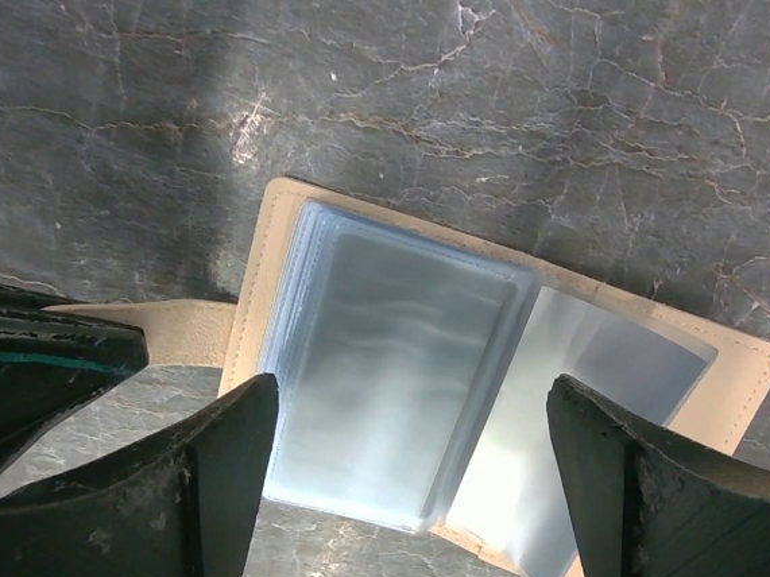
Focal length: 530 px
Q: Under 30 centimetres from my fingertips to the beige card holder at (745,384)? (yes/no)
A: Yes
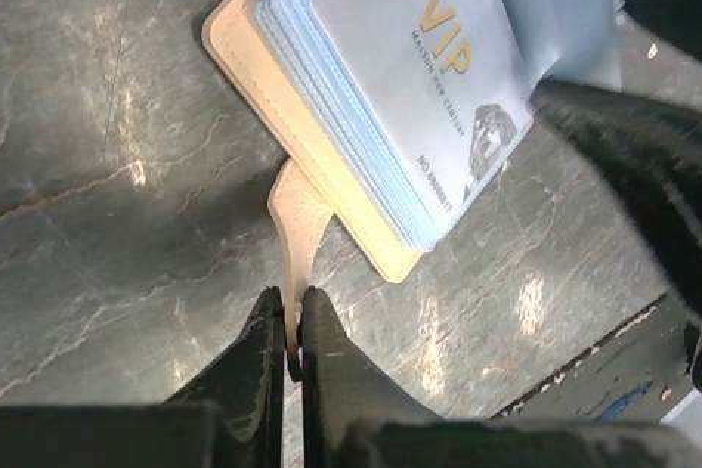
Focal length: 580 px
Q: Under 10 centimetres from my fingertips to the whitish credit card at (418,34)? (yes/no)
A: Yes
